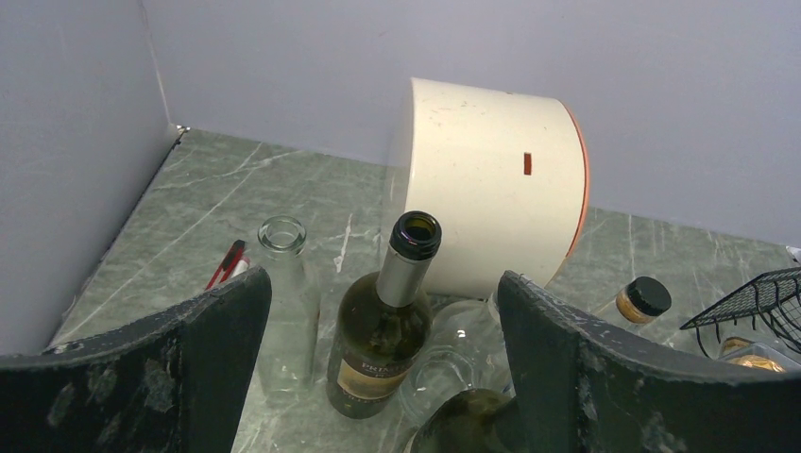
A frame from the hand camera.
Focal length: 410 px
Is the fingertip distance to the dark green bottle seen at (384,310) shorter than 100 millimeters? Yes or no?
no
